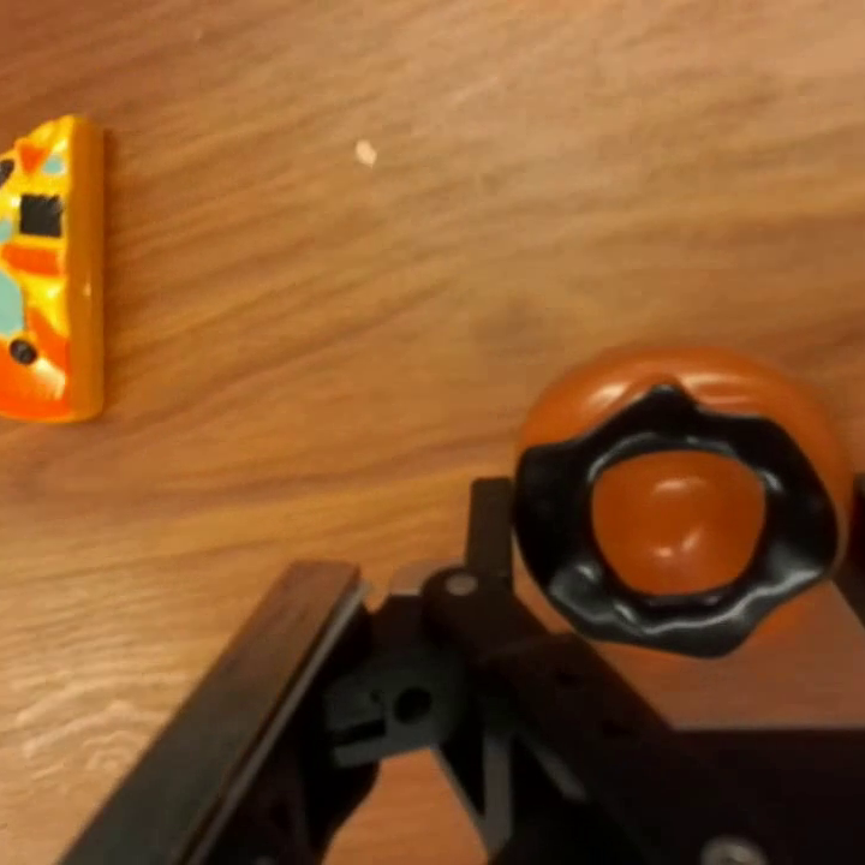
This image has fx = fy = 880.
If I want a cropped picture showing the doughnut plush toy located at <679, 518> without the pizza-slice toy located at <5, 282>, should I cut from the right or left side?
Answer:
left
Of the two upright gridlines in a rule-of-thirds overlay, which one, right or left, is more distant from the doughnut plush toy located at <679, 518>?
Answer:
left
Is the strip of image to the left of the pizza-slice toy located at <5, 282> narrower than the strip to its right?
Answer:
yes
